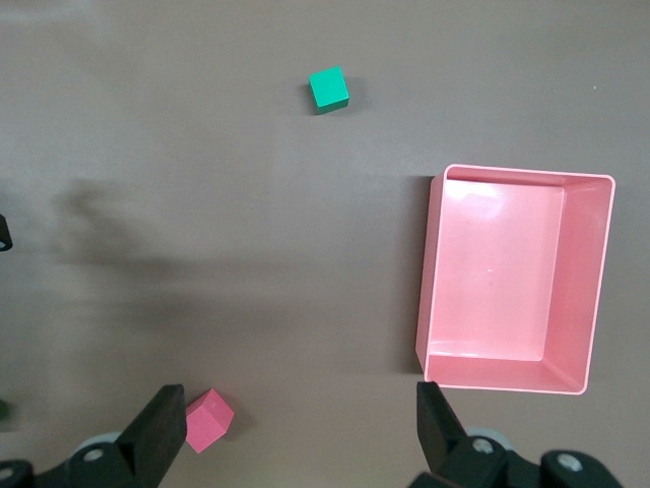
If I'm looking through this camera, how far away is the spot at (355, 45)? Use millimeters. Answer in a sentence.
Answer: The range from the camera to the spot at (355, 45) is 615 mm.
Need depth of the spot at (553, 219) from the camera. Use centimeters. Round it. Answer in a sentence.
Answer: The distance from the camera to the spot at (553, 219) is 65 cm.
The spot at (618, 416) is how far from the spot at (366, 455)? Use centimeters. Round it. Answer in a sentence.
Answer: The segment joining the spot at (366, 455) and the spot at (618, 416) has a length of 45 cm.
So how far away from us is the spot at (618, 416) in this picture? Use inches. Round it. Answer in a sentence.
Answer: Seen from the camera, the spot at (618, 416) lies at a depth of 27 in.
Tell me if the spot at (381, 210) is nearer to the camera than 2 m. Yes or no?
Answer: Yes.
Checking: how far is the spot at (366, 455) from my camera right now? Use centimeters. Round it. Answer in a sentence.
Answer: Seen from the camera, the spot at (366, 455) lies at a depth of 69 cm.
